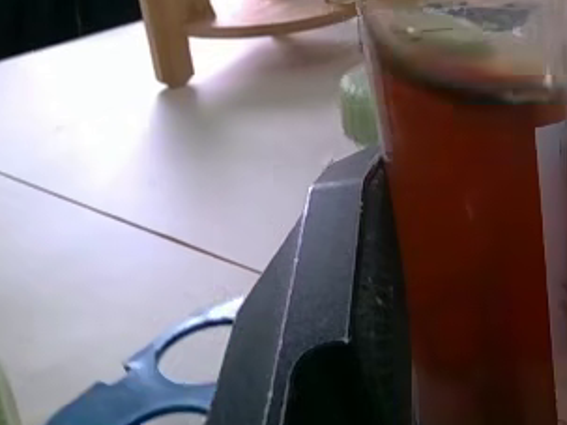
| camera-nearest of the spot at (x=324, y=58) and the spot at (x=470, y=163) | the spot at (x=470, y=163) |
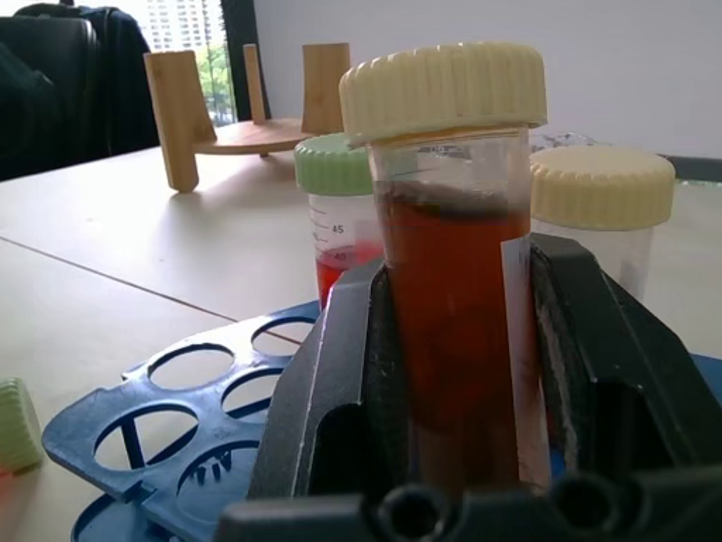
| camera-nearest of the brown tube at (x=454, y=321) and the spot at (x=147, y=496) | the brown tube at (x=454, y=321) |
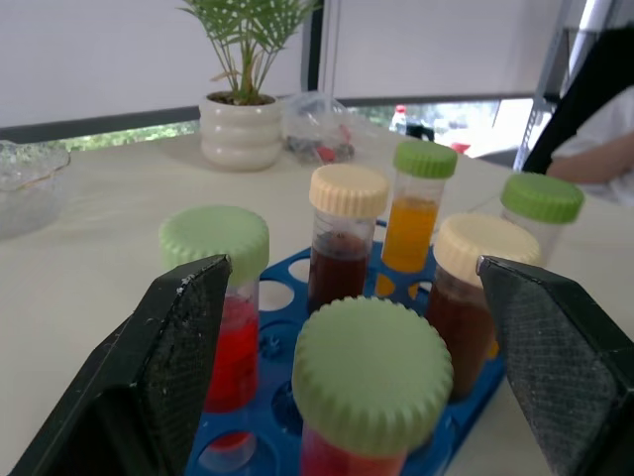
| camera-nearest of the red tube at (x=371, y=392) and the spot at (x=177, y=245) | the red tube at (x=371, y=392) |
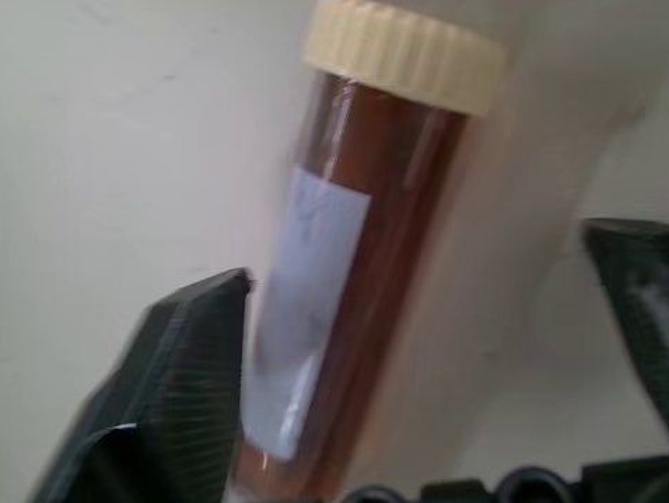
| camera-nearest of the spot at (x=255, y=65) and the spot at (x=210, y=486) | the spot at (x=210, y=486) |
